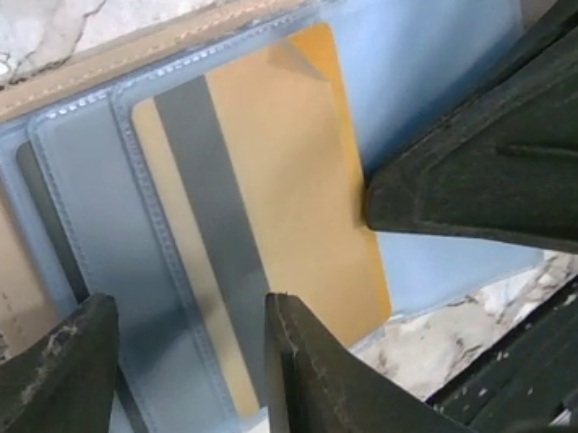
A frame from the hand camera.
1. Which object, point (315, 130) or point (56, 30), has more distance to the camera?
point (315, 130)
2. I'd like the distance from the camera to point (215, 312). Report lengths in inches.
6.6
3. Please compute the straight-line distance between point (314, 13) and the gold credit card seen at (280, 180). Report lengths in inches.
1.6
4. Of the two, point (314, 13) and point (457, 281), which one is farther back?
point (457, 281)
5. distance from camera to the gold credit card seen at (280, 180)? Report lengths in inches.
6.7
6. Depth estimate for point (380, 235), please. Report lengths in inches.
7.6
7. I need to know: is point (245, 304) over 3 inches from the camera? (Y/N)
Y
